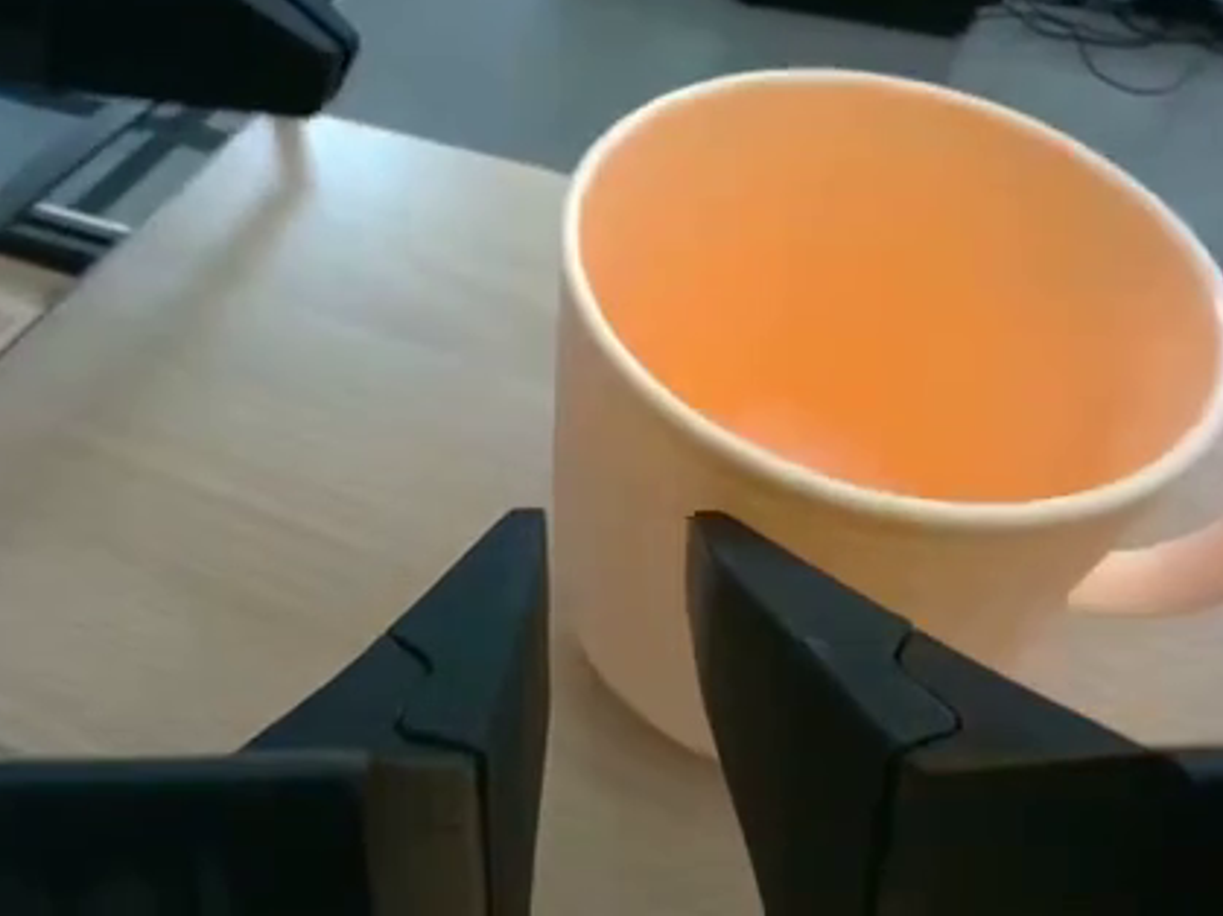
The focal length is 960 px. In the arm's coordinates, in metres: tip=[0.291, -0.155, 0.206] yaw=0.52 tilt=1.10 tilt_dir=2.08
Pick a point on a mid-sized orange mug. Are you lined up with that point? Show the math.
Mid-sized orange mug: at (909, 357)
Spot straight below the gripper: (606, 787)
Gap right in the image ≈ 0.051 m
Gap up in the image ≈ 0.055 m
Image right, in the arm's axes = (cos(yaw), sin(yaw)) = (cos(0.52), sin(0.52)) = (0.868, 0.497)
Image up, in the arm's axes = (-sin(yaw), cos(yaw)) = (-0.497, 0.868)
Move = gap right × image right + gap up × image up = 0.051 × (0.868, 0.497) + 0.055 × (-0.497, 0.868) = (0.017, 0.073) m
New position = tip + move = (0.291, -0.155) + (0.017, 0.073) = (0.308, -0.082) m
Distance to move = √(0.017² + 0.073²) = 0.075 m
Lined up (within 0.02 m)? 0.075 ≥ 0.02, so no
